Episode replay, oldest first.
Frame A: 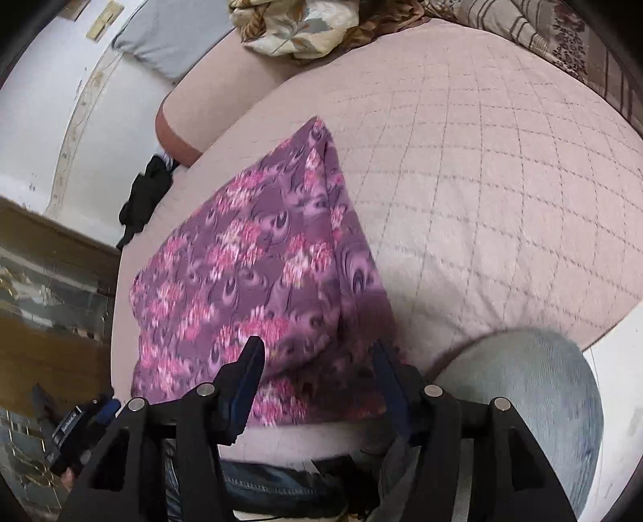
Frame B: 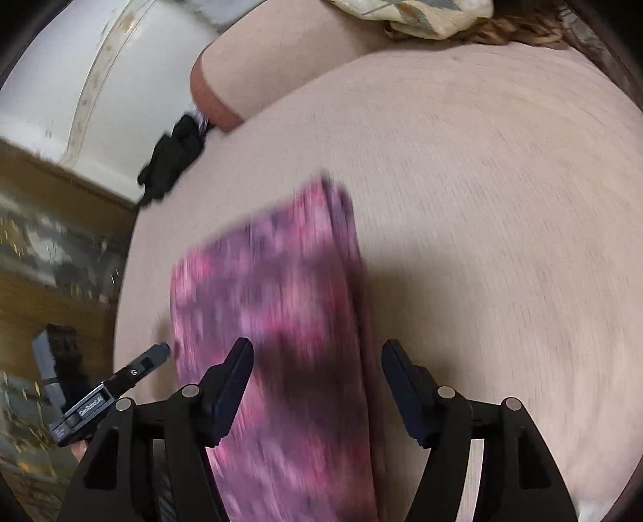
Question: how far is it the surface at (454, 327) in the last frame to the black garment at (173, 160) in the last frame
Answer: 0.645m.

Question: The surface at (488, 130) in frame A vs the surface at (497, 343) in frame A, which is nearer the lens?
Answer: The surface at (497, 343) in frame A.

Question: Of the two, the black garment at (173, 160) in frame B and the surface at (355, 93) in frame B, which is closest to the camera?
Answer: The surface at (355, 93) in frame B.

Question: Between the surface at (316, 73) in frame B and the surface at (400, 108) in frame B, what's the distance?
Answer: 0.296m.

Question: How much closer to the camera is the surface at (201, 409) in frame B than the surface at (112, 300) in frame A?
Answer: 0.893m.

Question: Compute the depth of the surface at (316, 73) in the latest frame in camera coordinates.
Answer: 0.365m.

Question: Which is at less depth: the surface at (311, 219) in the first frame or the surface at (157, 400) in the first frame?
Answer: The surface at (311, 219) in the first frame.

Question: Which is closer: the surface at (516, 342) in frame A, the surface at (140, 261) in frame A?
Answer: The surface at (516, 342) in frame A.

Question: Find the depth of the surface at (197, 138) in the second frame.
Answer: 0.477m.

